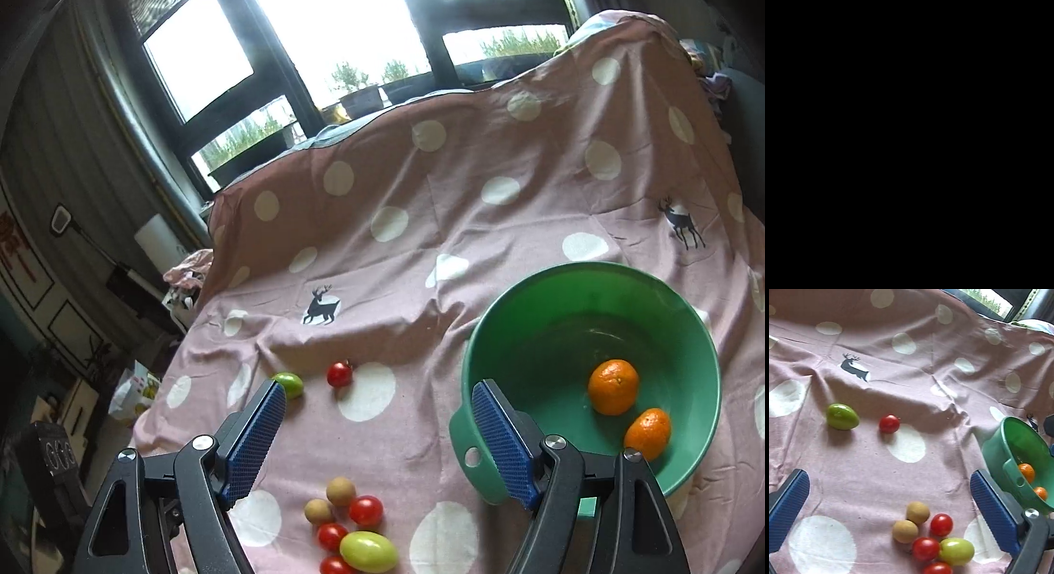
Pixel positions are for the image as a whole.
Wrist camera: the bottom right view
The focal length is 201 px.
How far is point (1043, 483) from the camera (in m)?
0.317
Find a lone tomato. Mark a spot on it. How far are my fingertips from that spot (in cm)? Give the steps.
Where the fingertips would meet: at (891, 467), depth ≈ 13.1 cm
Lone tomato: at (889, 424), depth ≈ 28.7 cm
Ahead = object depth - fingertip depth = 28.7 - 13.1 = 15.6 cm
Right of the fingertips ≈ -0.4 cm
Down from the fingertips ≈ -2.2 cm
Distance = √(ahead² + right² + down²) = √(15.6² + (-0.4)² + (-2.2)²) = 15.8 cm
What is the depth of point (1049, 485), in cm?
29.9
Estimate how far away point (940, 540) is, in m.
0.199
